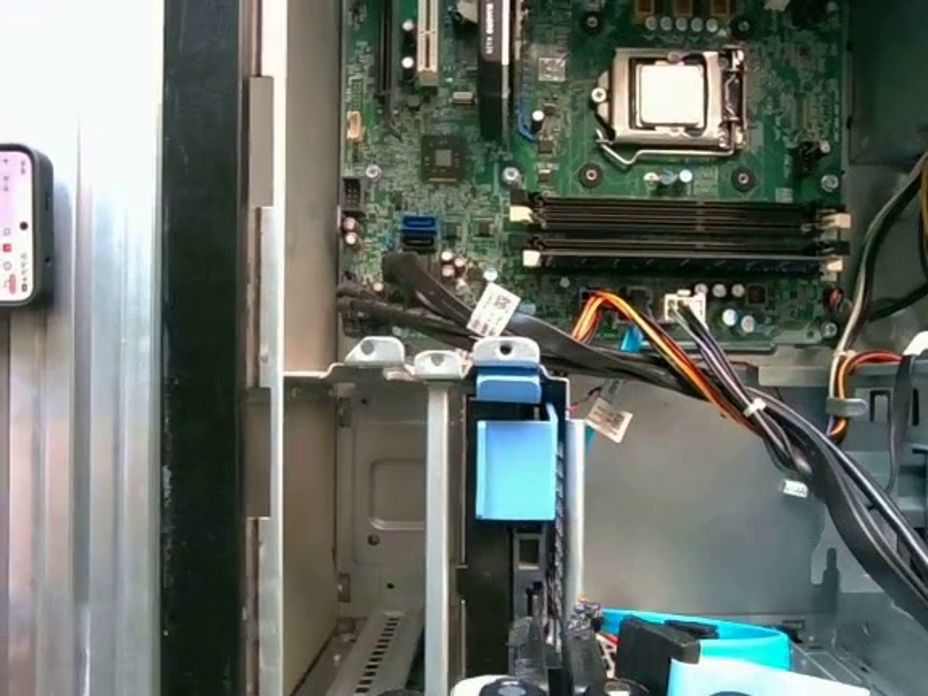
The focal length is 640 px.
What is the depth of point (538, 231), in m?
0.301
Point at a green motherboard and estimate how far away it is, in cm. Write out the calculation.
Location: (418, 157)
Endpoints: (342, 168), (841, 174)
Span in the image = √((841 - 342)² + (174 - 168)²) = 499 px
Actual span ≈ 24.3 cm
Distance = focal length · actual span / span in the image = 640 · 24.3 / 499 = 31.2 cm
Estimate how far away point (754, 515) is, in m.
0.332
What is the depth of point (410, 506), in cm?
32.0
